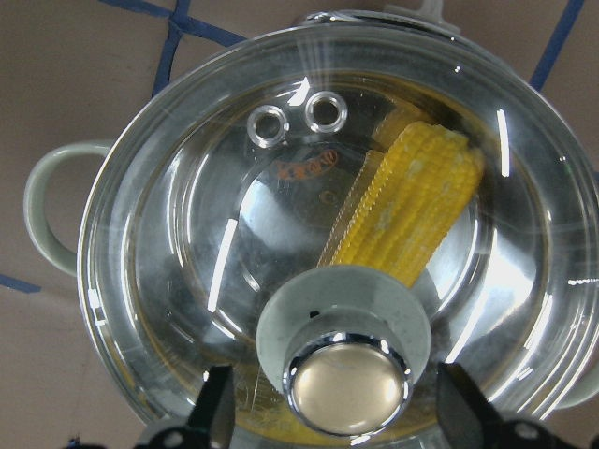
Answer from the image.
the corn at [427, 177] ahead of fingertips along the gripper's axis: 7.3 centimetres
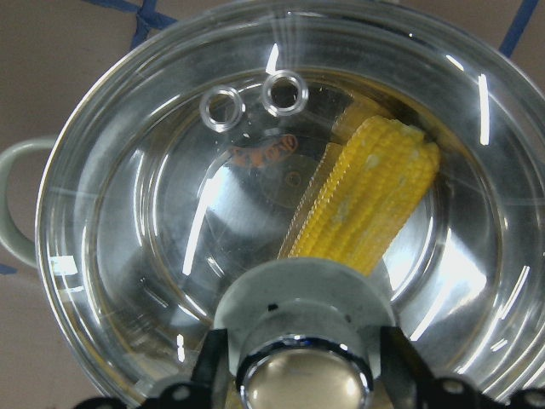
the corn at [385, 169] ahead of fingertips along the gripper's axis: 5.5 centimetres
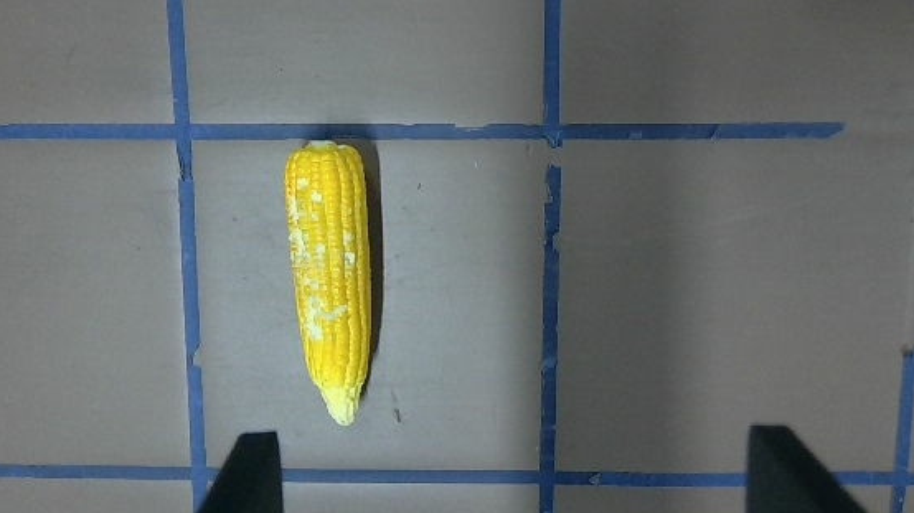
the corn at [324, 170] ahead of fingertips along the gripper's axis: 29.0 centimetres
